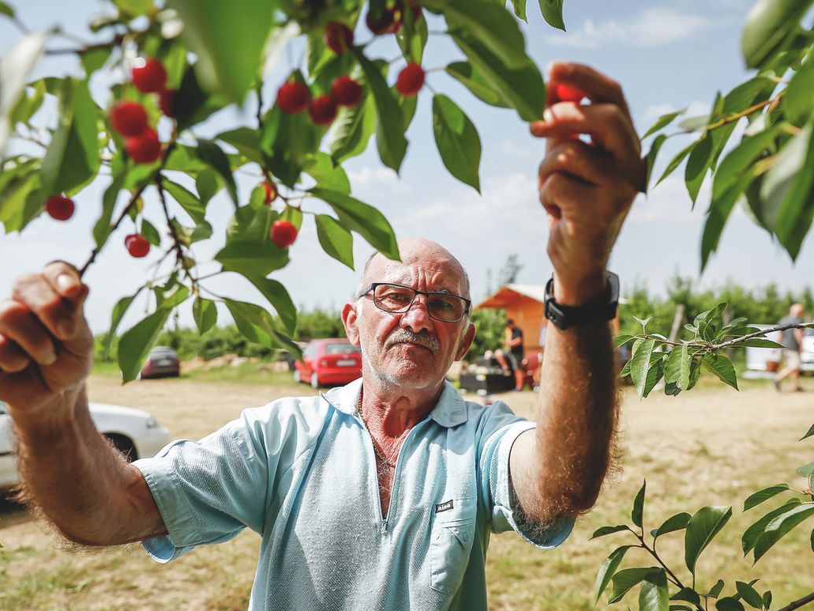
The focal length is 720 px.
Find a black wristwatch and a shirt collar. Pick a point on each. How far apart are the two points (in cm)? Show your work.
Black wristwatch: pixel (583, 310), depth ≈ 55.6 cm
Shirt collar: pixel (439, 413), depth ≈ 91.1 cm
Offset across the image ≈ 16.0 cm
Depth offset = 91.1 - 55.6 = 35.5 cm
Straight-line distance = √(offset across the image² + depth offset²) = √(16.0² + 35.5²) = 38.9 cm
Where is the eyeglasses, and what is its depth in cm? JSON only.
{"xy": [410, 295], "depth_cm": 96.1}
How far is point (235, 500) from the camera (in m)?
0.811
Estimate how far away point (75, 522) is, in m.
0.675
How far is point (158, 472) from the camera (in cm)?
77.8
